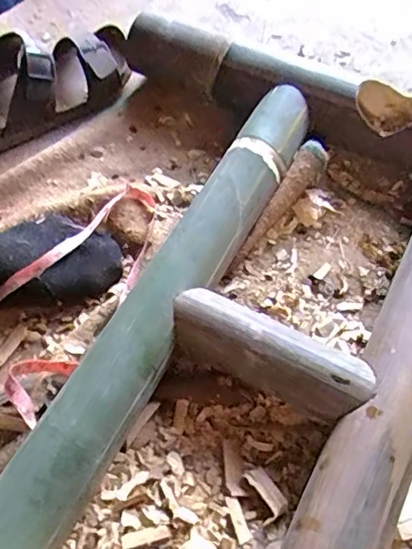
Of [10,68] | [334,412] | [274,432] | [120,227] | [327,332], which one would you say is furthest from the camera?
[10,68]

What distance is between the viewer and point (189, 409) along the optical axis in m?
0.47

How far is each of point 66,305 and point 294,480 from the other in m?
0.26

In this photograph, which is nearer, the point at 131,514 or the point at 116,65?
the point at 131,514

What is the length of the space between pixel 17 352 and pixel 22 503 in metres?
0.17

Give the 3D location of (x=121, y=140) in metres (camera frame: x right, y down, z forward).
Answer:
(-0.101, -0.160, 0.656)

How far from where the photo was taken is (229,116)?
0.63m

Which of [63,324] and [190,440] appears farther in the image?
[63,324]

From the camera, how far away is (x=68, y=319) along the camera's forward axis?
531mm

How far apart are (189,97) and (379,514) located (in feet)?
1.63

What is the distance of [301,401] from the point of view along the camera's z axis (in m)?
0.42

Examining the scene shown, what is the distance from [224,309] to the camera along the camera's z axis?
1.496 feet

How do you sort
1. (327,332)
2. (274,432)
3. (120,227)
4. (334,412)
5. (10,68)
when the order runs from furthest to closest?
(10,68) > (120,227) > (327,332) > (274,432) > (334,412)

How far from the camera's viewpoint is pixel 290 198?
55.4 cm

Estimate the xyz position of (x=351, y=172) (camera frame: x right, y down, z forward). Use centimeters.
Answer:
(16.1, -11.3, 60.2)

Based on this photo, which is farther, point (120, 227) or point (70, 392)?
point (120, 227)

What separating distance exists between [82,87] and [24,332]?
1.049 ft

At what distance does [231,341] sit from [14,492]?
0.621 feet

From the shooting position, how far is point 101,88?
2.191 ft

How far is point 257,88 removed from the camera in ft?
1.94

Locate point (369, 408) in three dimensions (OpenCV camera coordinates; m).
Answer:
(0.120, 0.098, 0.396)

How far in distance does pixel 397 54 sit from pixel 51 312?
54.2 cm

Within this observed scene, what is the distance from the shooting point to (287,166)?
1.806 feet
